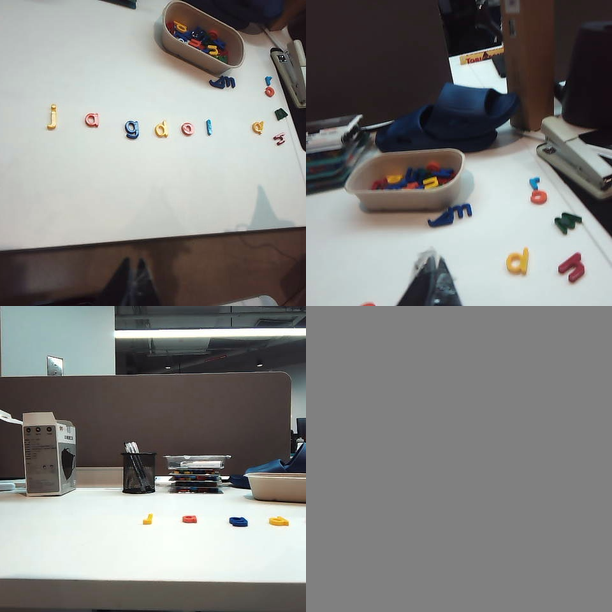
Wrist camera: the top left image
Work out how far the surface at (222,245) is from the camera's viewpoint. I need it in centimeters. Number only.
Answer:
128.8
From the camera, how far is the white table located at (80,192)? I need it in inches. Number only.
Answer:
17.1
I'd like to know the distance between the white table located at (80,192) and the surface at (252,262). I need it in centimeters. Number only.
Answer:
112.9
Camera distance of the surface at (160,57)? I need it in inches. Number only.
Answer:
23.2
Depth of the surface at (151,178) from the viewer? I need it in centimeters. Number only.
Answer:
48.3
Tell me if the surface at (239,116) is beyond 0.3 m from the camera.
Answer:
Yes.
